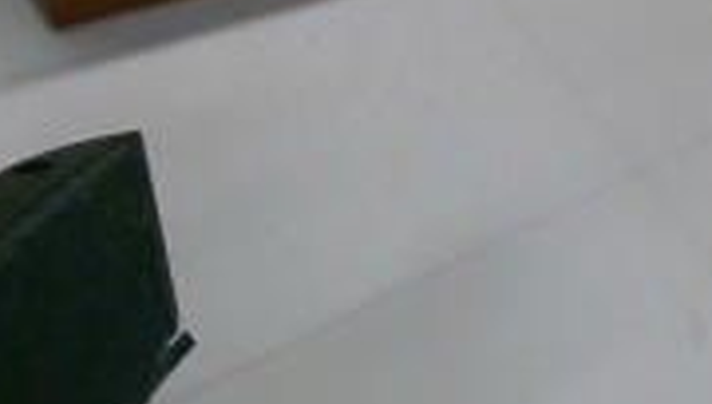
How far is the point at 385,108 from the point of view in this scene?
24.0cm

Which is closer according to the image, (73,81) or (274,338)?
(274,338)

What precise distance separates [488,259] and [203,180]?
72 mm

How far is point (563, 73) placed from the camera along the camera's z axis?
0.257 m

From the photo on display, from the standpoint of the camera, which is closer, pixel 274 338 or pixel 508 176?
pixel 274 338

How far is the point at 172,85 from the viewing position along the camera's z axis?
0.235 metres

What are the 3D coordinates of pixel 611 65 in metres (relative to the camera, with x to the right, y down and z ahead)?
(0.080, -0.043, 0.263)

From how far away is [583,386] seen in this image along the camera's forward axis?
7.92 inches

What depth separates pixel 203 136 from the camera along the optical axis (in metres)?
0.227

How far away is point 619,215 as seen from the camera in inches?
9.08

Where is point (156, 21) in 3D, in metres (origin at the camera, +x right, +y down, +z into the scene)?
(-0.051, -0.047, 0.246)

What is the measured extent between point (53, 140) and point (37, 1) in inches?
1.66

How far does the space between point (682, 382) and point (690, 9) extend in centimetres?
14.0

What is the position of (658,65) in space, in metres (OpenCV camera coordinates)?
(0.097, -0.044, 0.266)

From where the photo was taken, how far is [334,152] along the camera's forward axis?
0.230 meters

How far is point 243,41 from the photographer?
24.7 centimetres

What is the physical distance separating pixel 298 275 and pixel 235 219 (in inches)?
0.81

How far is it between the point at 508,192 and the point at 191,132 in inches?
3.22

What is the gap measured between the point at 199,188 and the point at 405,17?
0.084 m

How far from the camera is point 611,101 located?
0.254 m
